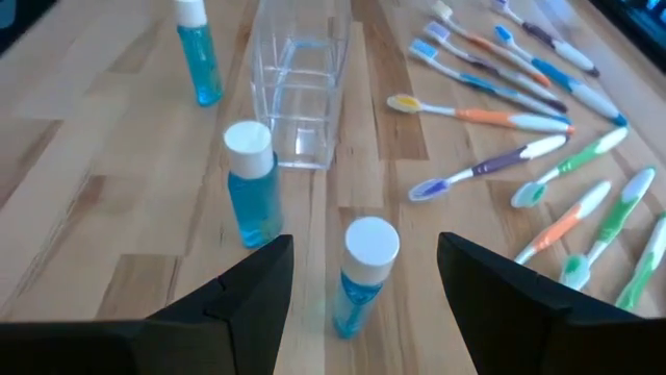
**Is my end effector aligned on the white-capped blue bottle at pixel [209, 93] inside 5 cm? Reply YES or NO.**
NO

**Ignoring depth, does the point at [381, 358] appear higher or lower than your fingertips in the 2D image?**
In the 2D image, the point at [381, 358] appears lower than the fingertips.

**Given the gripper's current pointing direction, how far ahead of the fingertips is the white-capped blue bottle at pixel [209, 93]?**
Something like 21.3 cm.

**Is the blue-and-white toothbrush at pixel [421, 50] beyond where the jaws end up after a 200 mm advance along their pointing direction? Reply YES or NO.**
YES

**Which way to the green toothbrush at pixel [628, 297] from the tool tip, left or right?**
Hmm, right.

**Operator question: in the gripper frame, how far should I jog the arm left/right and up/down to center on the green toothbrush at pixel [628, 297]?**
You'd move 17.8 cm to the right and 8.8 cm down.

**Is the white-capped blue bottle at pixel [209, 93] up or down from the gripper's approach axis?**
Move the gripper up.

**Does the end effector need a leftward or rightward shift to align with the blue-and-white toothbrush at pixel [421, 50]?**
Right.

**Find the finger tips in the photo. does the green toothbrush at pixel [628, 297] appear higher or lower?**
In the photo, the green toothbrush at pixel [628, 297] appears lower than the finger tips.

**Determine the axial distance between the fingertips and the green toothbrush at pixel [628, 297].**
About 8.4 cm along the axis.

